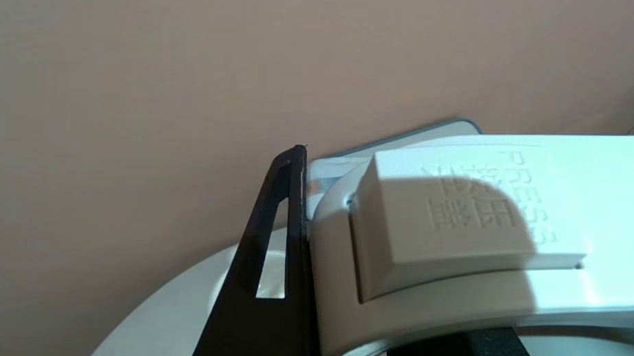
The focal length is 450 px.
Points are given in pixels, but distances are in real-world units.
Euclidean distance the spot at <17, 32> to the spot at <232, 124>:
16.3 centimeters
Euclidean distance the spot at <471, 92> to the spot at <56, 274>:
46.4 centimeters
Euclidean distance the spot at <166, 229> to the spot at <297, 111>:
18.7 centimeters
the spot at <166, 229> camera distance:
45.4 centimeters
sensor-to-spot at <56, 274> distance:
45.0 centimeters
